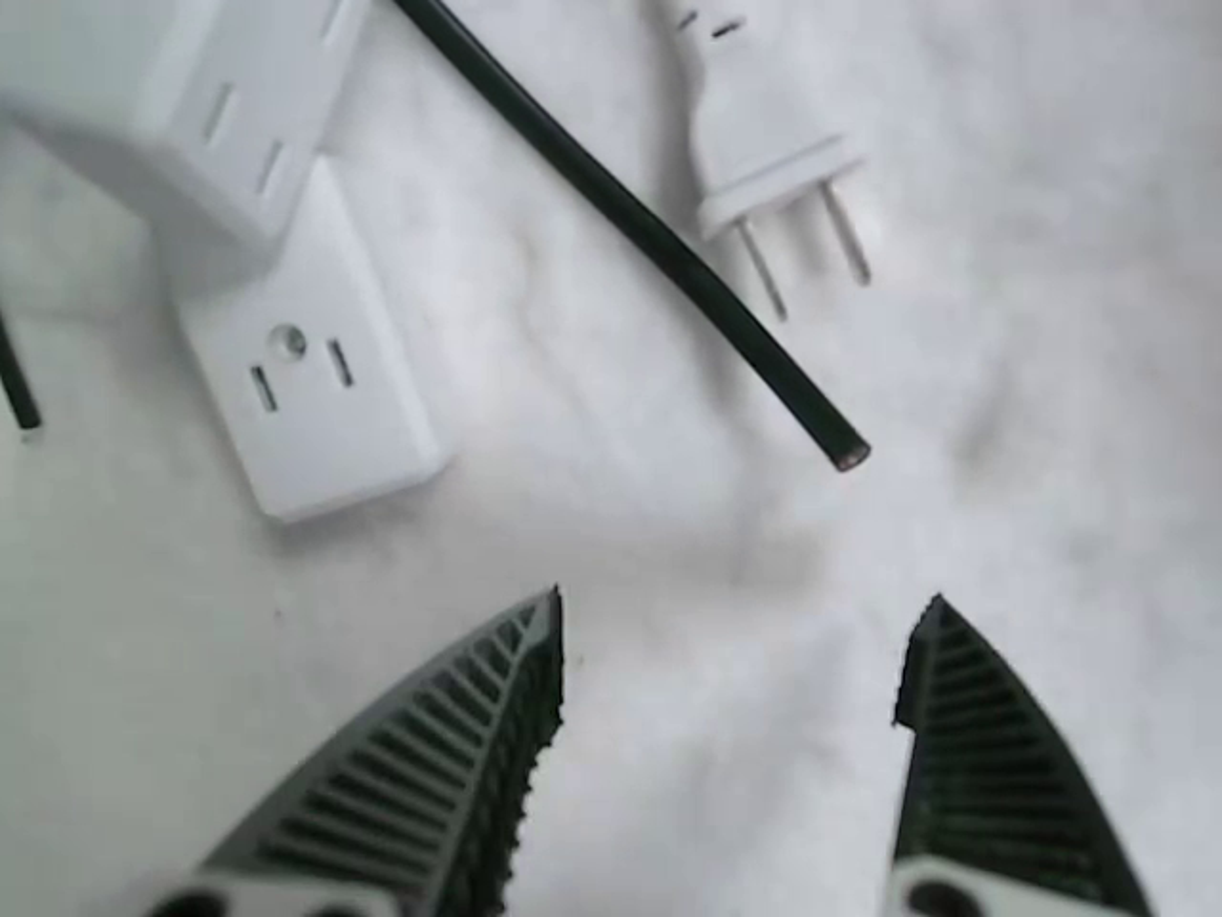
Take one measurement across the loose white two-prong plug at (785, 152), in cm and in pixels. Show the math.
Real span ≈ 2.3 cm
Endpoints: (693, 165), (852, 143)
Span in the image = √((852 − 693)² + (165 − 143)²) = 161 px
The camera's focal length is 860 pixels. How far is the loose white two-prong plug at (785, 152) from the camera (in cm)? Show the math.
Distance = focal length × real span ÷ span in the image = 860 × 2.3 ÷ 161 = 12.3 cm
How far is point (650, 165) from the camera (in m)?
0.130
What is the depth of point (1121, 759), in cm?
13.9
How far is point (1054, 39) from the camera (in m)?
0.120
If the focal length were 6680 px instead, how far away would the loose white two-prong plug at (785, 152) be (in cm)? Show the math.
Distance = focal length × real span ÷ span in the image = 6680 × 2.3 ÷ 161 = 95.4 cm
